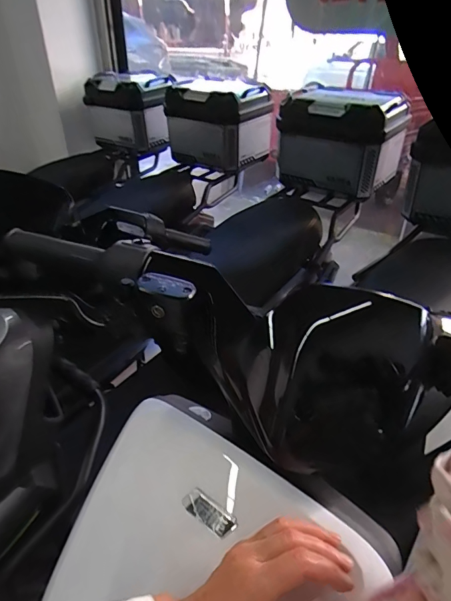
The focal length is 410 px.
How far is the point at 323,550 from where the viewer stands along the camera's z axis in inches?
12.28

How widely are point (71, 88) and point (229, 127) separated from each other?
104.3 centimetres

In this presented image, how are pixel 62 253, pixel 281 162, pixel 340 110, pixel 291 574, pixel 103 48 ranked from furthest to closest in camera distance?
pixel 103 48, pixel 281 162, pixel 340 110, pixel 62 253, pixel 291 574

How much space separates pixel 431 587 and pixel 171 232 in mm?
703

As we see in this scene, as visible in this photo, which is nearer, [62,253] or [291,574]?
[291,574]

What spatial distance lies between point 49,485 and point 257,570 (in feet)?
1.698

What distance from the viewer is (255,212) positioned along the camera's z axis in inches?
55.92

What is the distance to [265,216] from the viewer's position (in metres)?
1.417

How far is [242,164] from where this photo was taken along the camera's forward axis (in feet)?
5.897

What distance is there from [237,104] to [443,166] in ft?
2.707

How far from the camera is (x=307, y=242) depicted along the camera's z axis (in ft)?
4.504

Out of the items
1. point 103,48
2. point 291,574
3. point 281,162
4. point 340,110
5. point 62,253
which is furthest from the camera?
point 103,48

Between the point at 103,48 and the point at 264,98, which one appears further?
the point at 103,48

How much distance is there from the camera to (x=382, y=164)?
1.491 metres

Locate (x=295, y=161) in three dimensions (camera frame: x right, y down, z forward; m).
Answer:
(0.268, -0.535, 1.571)

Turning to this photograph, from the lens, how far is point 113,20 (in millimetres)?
2059

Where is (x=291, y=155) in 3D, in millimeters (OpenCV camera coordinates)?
(252, -556, 1566)

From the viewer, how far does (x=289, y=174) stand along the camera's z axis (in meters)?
1.612

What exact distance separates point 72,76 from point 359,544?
2.362m

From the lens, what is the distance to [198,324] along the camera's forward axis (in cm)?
38.2

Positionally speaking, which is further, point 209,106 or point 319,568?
point 209,106

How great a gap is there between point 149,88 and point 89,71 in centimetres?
41.2

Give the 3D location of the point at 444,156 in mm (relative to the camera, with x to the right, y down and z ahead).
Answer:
(630, -415, 1174)
